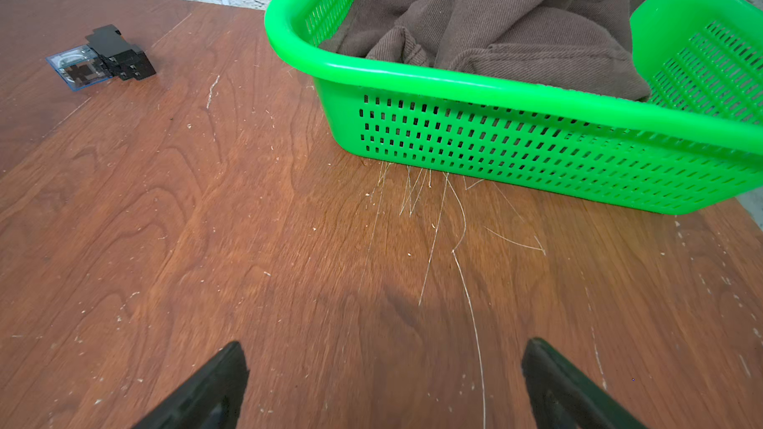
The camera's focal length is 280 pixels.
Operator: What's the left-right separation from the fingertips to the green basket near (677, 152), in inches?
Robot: 6.7 to the right
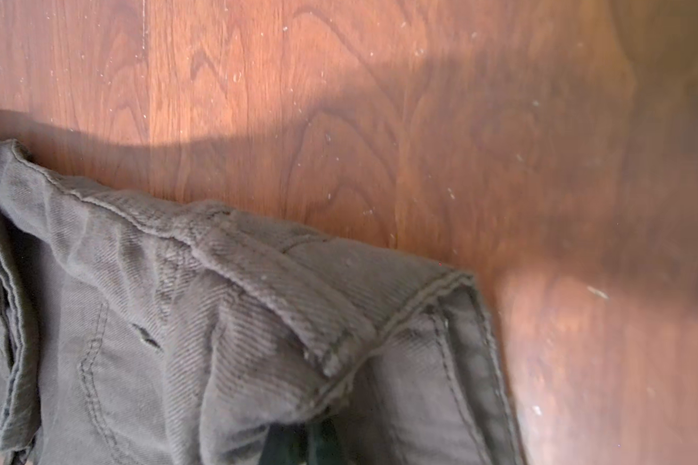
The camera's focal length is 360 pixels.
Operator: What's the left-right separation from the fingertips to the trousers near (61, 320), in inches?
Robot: 7.0 to the left
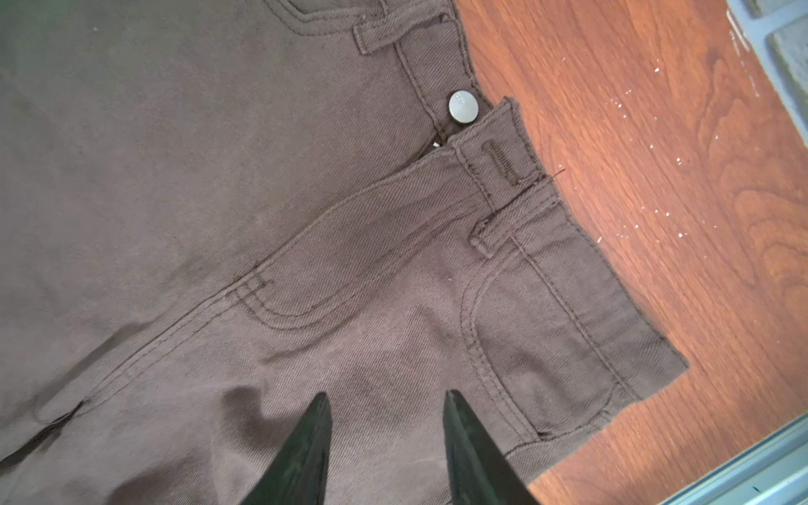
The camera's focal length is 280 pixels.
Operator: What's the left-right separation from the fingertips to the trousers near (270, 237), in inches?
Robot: 2.8 to the left
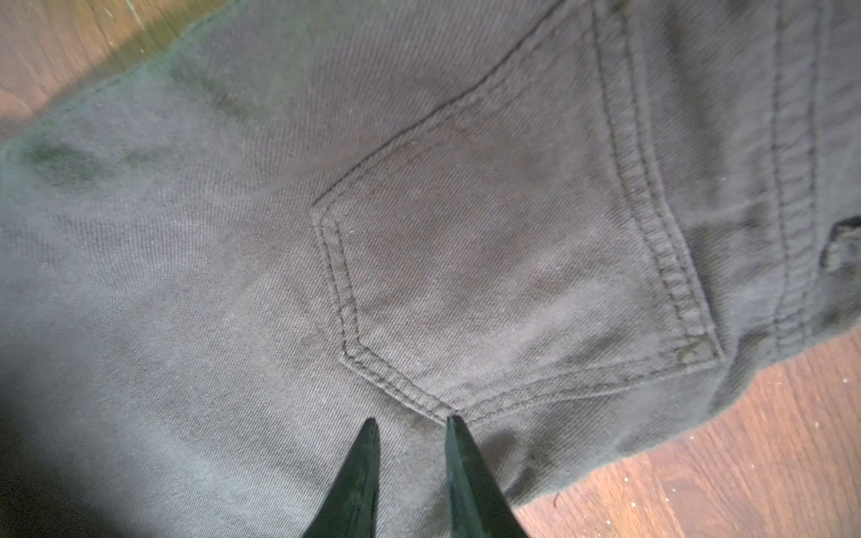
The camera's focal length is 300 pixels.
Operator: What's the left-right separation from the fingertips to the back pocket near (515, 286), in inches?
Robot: 1.4 to the right
